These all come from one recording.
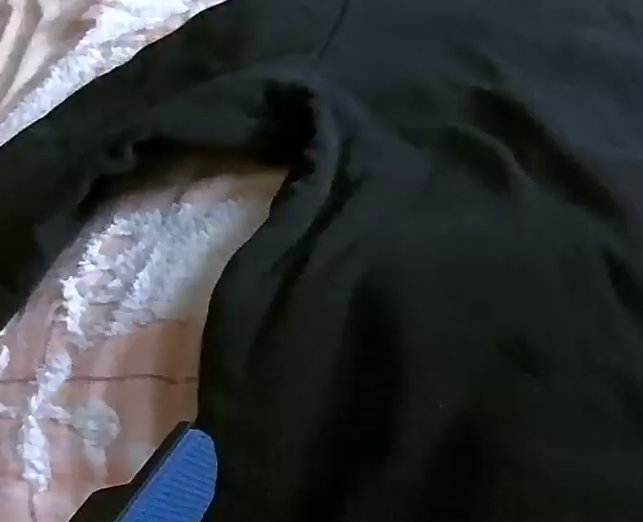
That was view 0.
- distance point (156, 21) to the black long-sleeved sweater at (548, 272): 332 mm
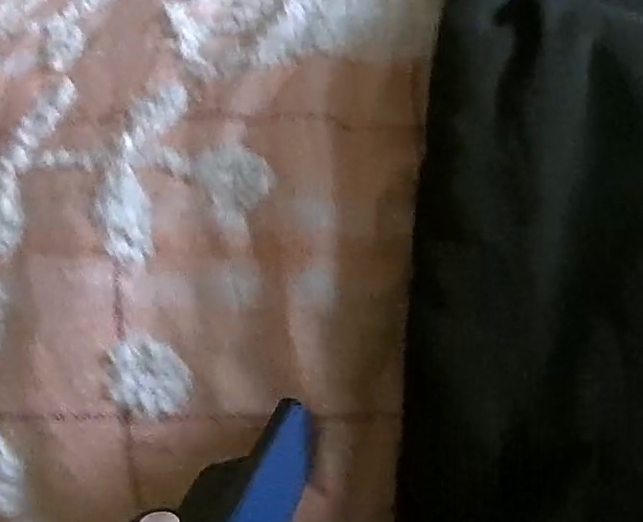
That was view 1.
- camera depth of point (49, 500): 114 mm
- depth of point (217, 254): 136 mm
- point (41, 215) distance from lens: 137 mm
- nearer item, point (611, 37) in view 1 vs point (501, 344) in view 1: point (501, 344) in view 1
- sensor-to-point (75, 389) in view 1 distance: 123 mm
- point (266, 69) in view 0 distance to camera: 278 mm
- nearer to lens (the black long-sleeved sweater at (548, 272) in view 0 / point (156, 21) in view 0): the black long-sleeved sweater at (548, 272) in view 0
